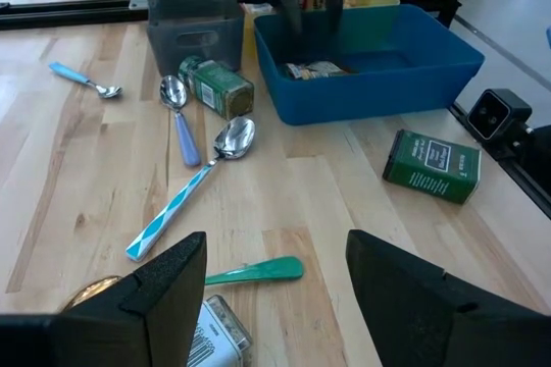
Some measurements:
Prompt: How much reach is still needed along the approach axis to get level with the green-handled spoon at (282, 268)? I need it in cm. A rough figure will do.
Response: I'd say 14 cm.

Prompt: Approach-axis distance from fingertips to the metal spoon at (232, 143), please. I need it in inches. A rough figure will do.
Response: Roughly 10 in.

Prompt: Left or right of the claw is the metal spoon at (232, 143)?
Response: Left, no doubt.

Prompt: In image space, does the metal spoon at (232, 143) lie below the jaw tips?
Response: No.

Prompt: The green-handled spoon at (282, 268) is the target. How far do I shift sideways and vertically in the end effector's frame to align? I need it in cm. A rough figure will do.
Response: Move 2 cm right and 10 cm down.

